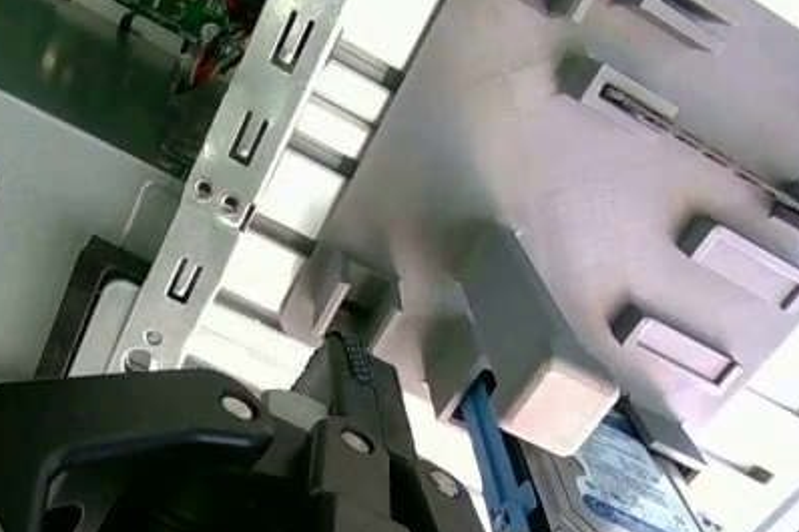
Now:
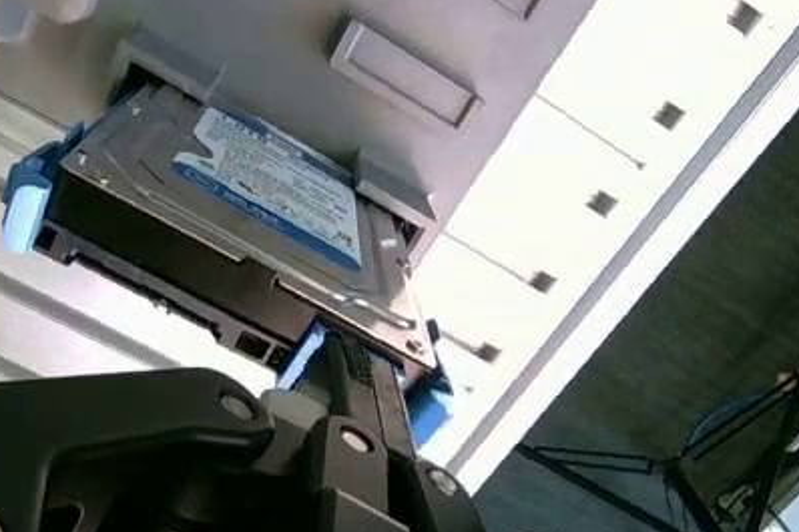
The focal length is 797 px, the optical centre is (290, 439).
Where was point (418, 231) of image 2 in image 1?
[694, 473]
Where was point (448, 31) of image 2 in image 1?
[713, 315]
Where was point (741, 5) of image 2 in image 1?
out of view
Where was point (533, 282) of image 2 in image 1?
[751, 473]
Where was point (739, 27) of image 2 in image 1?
out of view
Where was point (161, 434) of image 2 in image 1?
on the gripper
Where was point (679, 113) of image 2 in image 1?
out of view
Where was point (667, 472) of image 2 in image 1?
hidden
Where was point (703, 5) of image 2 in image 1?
out of view
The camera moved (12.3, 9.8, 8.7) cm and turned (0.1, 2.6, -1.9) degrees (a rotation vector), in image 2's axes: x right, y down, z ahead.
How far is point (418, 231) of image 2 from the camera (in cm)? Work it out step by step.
In image 1: (694, 473)
Lens distortion: small
Corrected for the turn = (694, 473) rotated by (-0.1, -2.6, 1.9) degrees = (648, 486)
Shift in y = 486 − 231 = 255 px
Pixels from centre = 486 − 439 = 47 px
Depth = (focal length × move down − pixels from centre × move ahead) / shift = (797 × 9.8 − 47 × 8.7) / 255 = (7810.6 − 408.9) / 255 = 7401.7 / 255 = 29.0 cm
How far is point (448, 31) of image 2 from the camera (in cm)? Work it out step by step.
In image 1: (713, 315)
Lens distortion: small
Corrected for the turn = (713, 315) rotated by (-0.1, -2.6, 1.9) degrees = (671, 332)
Shift in y = 332 − 31 = 301 px
Pixels from centre = 332 − 439 = -107 px
Depth = (focal length × move down − pixels from centre × move ahead) / shift = (797 × 9.8 − (-107) × 8.7) / 301 = (7810.6 − (-930.9)) / 301 = 8741.5 / 301 = 29.0 cm
